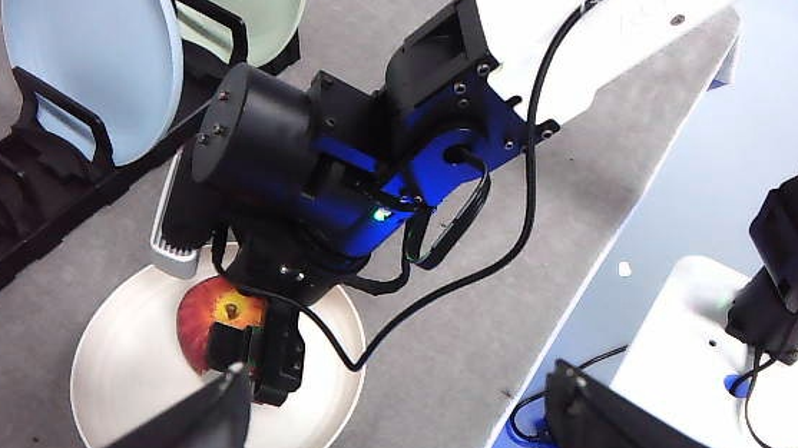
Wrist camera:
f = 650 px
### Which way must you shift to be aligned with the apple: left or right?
left

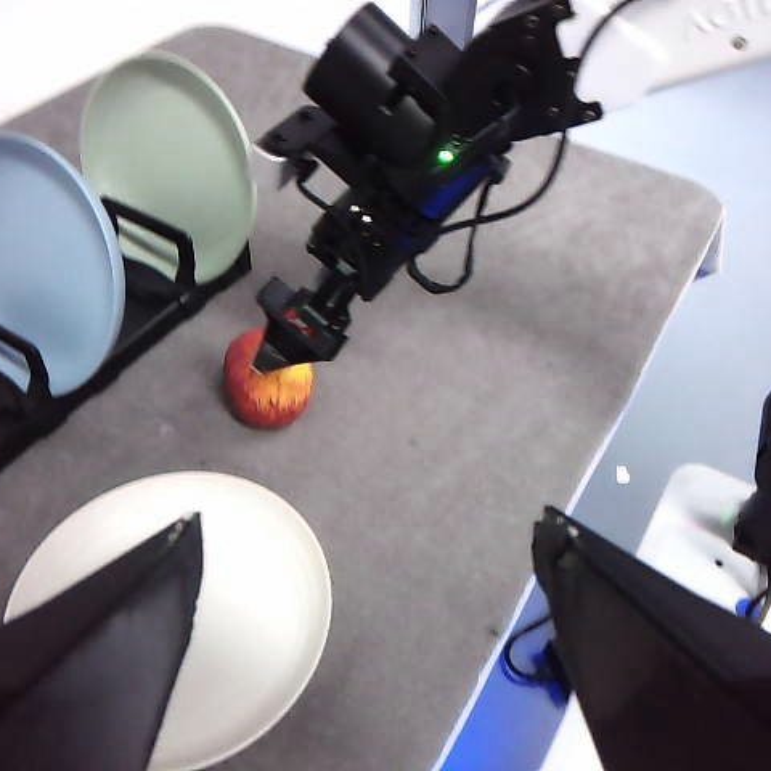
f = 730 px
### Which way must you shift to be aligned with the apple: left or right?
left

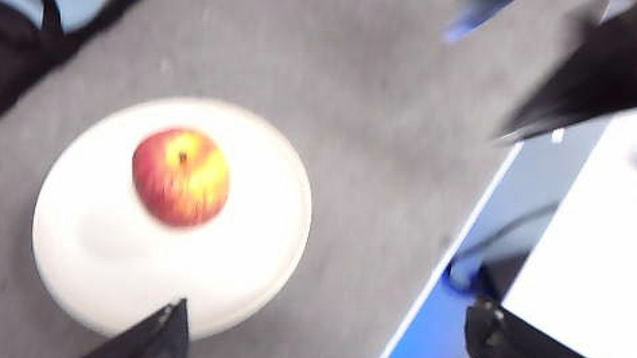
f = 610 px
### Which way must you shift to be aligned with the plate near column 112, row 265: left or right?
left

